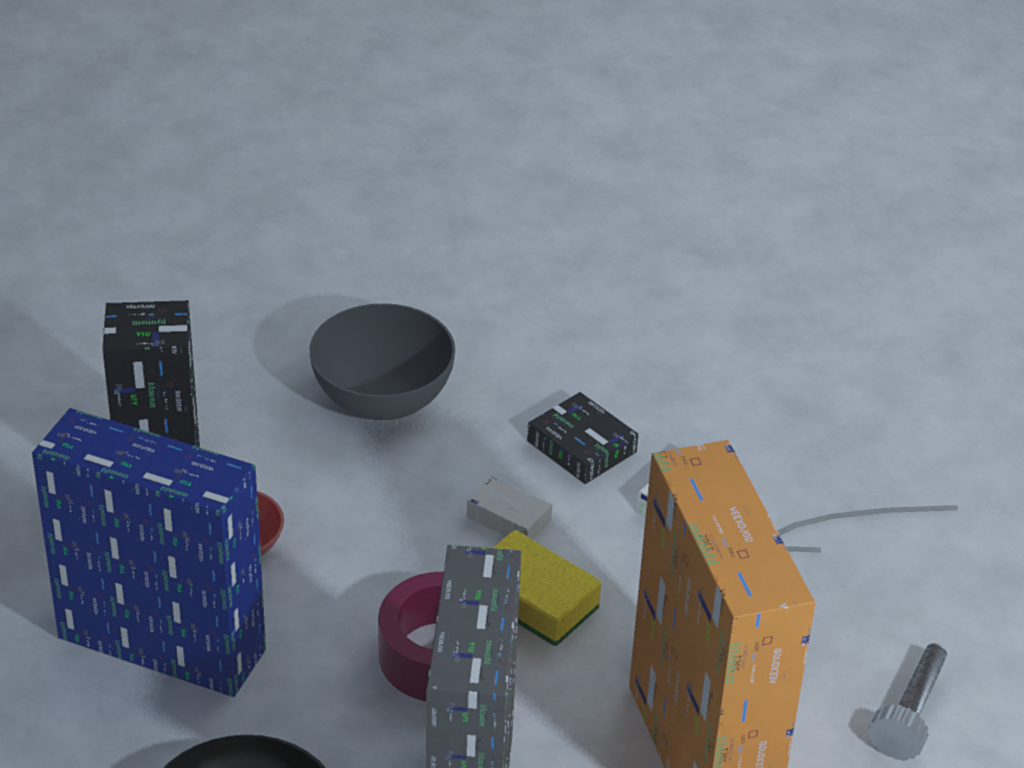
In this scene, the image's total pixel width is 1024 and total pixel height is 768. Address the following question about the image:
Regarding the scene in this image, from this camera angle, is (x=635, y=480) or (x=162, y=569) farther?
(x=635, y=480)

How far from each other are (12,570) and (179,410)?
0.210m

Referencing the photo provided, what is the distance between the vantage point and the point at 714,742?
1.767 metres

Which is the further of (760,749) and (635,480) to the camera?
(635,480)

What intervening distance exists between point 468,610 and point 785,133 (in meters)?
1.062

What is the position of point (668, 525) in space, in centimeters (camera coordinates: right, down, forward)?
(12.3, 11.1, 179.2)

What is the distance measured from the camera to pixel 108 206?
97.90 inches

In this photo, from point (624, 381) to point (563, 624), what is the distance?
363mm

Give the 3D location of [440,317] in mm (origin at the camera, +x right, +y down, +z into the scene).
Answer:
(-74, -69, 2360)

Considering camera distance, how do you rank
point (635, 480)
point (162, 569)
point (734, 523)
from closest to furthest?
point (734, 523) → point (162, 569) → point (635, 480)

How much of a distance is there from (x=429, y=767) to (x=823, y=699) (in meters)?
0.412

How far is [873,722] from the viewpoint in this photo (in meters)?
1.919

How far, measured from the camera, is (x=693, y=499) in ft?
5.791

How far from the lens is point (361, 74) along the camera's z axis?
2699 mm

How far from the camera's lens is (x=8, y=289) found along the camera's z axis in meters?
2.373

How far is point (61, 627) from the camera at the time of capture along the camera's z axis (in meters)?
1.994

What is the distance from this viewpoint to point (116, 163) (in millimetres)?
2547
